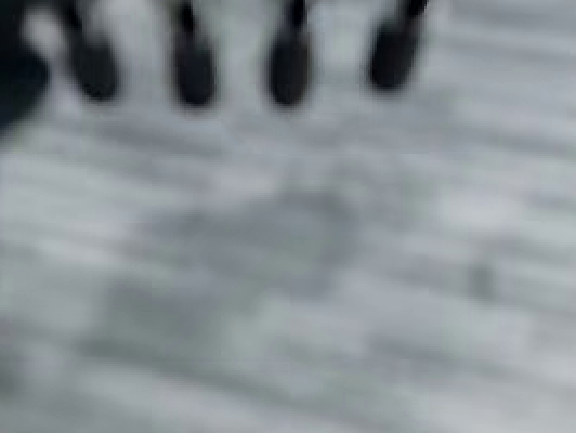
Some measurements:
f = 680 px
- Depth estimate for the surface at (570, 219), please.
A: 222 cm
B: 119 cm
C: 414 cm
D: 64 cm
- D
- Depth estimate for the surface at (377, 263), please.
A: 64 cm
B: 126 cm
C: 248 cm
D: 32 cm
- A
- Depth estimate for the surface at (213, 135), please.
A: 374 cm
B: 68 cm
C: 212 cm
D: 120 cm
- B
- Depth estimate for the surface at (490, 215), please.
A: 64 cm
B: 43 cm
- A
